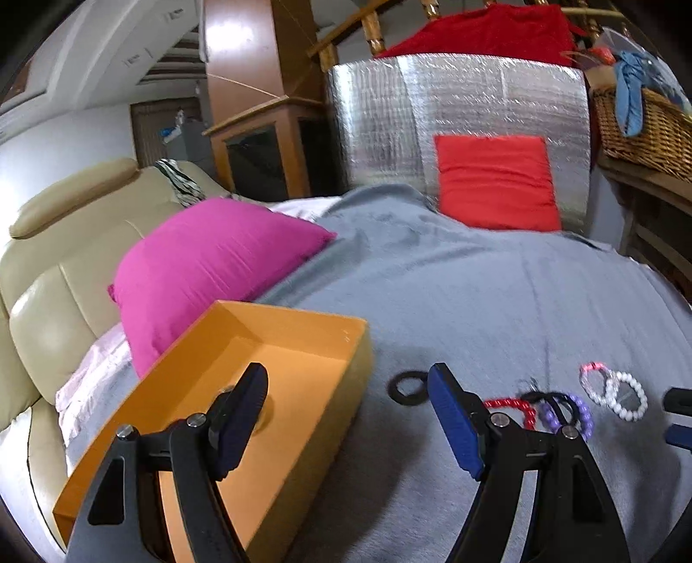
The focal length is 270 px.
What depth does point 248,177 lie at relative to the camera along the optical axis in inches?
35.82

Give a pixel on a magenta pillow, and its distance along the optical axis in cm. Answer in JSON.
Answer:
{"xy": [208, 260], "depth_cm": 35.0}

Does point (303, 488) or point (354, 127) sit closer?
point (303, 488)

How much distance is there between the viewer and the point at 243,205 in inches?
18.43

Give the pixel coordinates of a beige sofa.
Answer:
(52, 243)

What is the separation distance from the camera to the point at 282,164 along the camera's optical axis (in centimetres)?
83.0

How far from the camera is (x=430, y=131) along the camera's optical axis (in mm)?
763

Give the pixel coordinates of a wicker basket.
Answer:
(659, 137)

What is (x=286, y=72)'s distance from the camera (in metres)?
0.664

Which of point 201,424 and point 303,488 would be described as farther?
point 303,488

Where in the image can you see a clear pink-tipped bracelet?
[595,381]

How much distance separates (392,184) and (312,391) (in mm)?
546

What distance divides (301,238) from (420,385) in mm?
311

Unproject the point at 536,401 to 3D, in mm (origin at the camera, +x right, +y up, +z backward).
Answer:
(172, -94, -180)

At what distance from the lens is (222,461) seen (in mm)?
60

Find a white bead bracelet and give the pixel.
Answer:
[627,396]

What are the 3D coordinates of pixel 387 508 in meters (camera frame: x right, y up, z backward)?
(0.029, -0.146, -0.140)

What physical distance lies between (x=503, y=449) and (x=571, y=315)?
32.3 cm

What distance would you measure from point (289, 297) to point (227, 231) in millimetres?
155

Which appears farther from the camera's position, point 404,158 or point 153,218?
point 404,158

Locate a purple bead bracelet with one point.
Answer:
(584,412)

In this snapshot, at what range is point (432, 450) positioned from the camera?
175mm

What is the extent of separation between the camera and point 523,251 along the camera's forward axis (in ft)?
1.434
